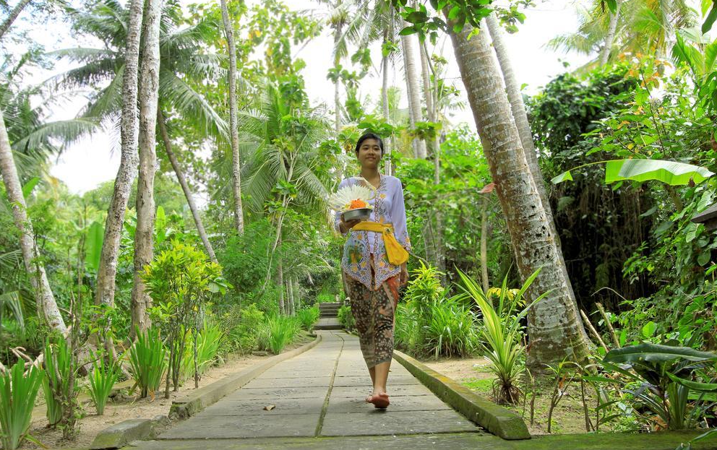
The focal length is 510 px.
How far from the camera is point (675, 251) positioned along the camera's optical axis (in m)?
4.81

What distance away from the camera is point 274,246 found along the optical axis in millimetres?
12247

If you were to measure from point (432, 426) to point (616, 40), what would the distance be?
21.6 meters

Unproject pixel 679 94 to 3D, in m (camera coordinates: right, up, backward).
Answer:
(3.72, 1.51, -5.88)

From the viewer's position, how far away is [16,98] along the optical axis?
1957 centimetres

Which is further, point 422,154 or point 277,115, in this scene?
point 277,115

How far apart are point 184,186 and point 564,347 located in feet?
44.6

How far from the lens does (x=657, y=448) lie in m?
2.17

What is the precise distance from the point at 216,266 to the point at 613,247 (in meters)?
5.92

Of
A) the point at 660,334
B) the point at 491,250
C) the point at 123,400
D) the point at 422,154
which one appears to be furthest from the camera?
the point at 422,154

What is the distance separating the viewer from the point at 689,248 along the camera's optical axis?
159 inches

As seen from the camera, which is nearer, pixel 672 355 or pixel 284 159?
pixel 672 355

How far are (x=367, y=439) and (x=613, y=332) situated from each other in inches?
64.0

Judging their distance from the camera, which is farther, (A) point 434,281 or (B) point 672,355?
(A) point 434,281

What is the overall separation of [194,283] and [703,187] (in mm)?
4195

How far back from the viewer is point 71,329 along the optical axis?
11.0 feet

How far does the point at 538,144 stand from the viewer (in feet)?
29.8

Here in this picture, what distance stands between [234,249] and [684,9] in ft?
53.8

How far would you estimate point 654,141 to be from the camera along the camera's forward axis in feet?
16.4

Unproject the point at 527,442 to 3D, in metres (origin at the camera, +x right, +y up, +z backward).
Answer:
(0.83, -1.07, -2.50)

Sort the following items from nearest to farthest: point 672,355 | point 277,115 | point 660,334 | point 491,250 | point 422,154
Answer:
point 672,355
point 660,334
point 491,250
point 422,154
point 277,115

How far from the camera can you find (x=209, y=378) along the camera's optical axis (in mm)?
6054

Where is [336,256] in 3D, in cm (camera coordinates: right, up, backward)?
(-113, -160, -2613)
